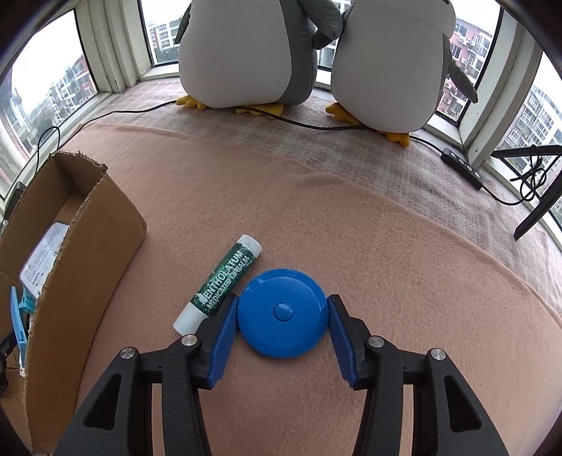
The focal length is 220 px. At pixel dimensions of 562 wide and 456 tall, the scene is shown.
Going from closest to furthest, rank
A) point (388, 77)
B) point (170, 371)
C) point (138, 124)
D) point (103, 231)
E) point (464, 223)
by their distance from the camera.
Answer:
1. point (170, 371)
2. point (103, 231)
3. point (388, 77)
4. point (464, 223)
5. point (138, 124)

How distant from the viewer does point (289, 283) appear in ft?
0.38

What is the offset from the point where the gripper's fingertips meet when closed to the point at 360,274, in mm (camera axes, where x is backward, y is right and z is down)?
(-7, 51, -16)

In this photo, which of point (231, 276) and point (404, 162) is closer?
point (231, 276)

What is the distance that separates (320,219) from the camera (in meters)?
0.15

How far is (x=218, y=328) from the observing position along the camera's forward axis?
0.09m

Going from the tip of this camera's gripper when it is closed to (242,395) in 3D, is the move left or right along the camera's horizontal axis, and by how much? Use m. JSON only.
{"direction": "left", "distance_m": 0.024}

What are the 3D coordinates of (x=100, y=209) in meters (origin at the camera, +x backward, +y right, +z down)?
(-0.090, -0.102, -0.020)

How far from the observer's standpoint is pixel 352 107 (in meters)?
0.19

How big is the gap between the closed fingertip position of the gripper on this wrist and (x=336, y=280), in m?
0.04

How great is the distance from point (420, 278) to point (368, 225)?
57 mm

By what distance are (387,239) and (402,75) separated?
157mm

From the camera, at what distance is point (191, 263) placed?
0.14m

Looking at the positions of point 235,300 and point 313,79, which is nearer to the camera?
point 235,300

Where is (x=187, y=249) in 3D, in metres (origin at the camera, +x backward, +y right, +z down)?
(-0.141, -0.066, 0.004)

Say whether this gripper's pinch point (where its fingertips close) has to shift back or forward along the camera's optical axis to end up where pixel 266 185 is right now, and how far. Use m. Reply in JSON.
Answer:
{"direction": "forward", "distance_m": 0.038}

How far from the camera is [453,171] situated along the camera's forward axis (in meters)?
0.20

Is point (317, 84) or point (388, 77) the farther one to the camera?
point (317, 84)

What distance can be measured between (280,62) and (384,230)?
0.622 ft

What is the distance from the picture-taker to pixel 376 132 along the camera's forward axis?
0.21 m

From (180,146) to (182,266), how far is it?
0.441 ft

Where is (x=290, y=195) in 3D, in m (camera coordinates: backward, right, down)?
(-0.163, 0.006, -0.037)

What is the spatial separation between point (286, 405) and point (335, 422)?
0.03 metres

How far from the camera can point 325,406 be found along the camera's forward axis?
98 mm

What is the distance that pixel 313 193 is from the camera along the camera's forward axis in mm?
164

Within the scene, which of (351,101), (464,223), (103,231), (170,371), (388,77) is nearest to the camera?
(170,371)

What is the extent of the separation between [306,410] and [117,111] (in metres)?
0.49
